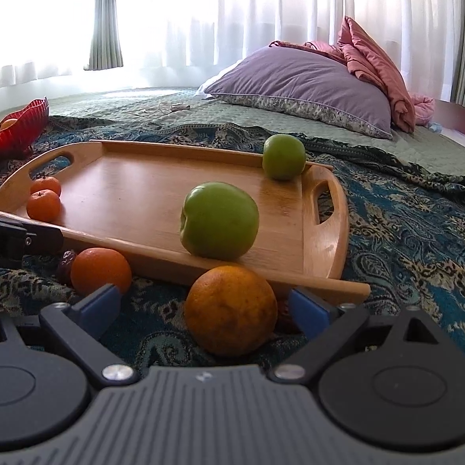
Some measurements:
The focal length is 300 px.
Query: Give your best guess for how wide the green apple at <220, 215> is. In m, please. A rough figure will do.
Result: 0.05 metres
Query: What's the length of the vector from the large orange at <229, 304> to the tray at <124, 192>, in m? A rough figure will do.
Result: 0.22 metres
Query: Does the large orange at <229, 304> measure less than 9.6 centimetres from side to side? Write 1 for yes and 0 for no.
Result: 1
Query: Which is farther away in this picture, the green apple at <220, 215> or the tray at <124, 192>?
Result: the tray
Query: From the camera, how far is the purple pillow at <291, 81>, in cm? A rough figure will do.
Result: 86 centimetres
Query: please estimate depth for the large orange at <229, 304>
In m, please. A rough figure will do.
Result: 0.14 metres
